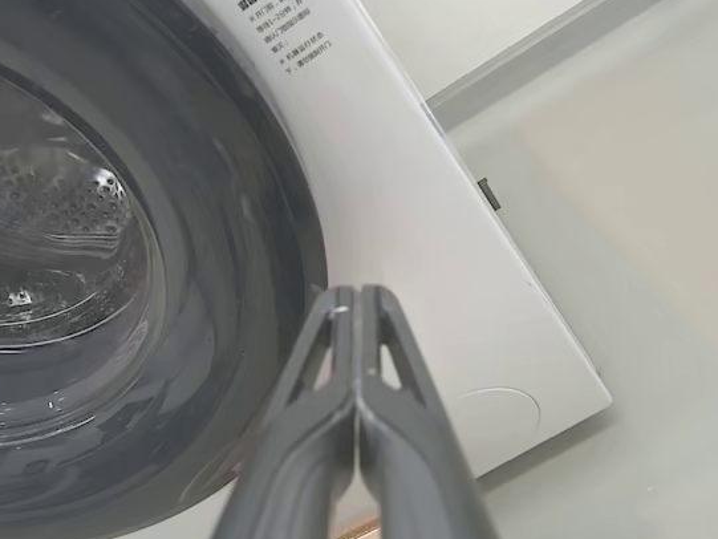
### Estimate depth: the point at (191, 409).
about 468mm

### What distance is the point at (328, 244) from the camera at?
about 446mm

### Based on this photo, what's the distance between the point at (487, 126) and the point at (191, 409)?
about 765mm

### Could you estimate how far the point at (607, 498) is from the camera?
about 551mm

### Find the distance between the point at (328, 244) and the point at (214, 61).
about 143mm

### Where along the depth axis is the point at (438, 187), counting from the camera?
about 442mm

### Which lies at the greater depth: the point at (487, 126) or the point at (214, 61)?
the point at (487, 126)

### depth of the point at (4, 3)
about 328mm

